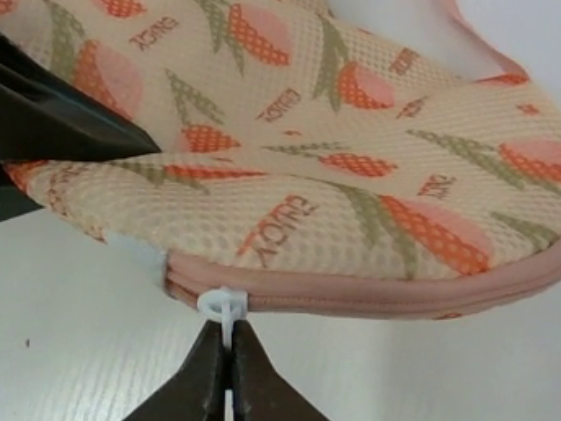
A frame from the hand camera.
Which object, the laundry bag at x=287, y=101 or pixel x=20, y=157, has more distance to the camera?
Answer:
the laundry bag at x=287, y=101
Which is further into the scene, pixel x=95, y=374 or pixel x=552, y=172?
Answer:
pixel x=95, y=374
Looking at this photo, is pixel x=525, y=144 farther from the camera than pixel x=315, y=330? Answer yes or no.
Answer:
no
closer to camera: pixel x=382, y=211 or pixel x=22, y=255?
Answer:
pixel x=382, y=211
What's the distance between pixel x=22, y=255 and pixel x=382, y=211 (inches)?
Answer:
7.3 inches
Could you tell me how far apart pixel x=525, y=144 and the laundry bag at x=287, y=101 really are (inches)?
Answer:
3.2 inches
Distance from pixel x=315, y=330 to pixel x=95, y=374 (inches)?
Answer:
3.8 inches
